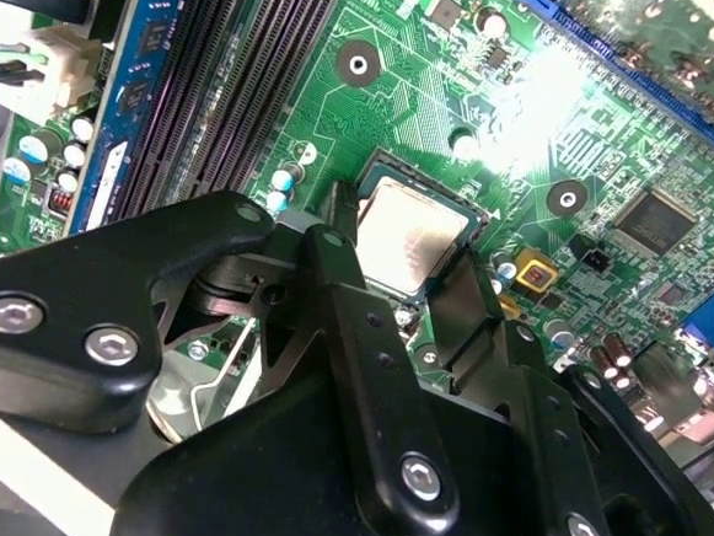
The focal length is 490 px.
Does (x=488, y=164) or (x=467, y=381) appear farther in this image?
(x=488, y=164)

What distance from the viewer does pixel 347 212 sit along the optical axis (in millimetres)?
137

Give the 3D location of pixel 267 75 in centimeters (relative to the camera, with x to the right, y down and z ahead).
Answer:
(-2.4, -5.2, 13.3)

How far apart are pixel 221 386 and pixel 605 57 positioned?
16.3 cm

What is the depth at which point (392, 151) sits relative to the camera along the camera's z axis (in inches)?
5.74

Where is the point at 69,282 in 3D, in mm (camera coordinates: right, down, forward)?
(-41, 2, 69)

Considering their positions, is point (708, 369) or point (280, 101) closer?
point (280, 101)

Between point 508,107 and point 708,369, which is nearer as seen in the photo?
point 508,107

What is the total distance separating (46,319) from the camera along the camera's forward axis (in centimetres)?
6.3

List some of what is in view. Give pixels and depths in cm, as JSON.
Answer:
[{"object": "cpu", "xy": [409, 232], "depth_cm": 15.3}]

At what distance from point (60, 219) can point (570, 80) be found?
0.163 meters

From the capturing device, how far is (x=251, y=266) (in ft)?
0.344

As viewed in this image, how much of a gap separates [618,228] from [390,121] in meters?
0.081

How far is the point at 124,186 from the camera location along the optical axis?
0.147 metres

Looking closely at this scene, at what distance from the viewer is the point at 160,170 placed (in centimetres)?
14.4

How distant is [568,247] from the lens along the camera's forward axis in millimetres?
159

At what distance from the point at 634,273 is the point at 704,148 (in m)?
0.044

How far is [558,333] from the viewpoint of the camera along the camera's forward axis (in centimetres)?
16.9
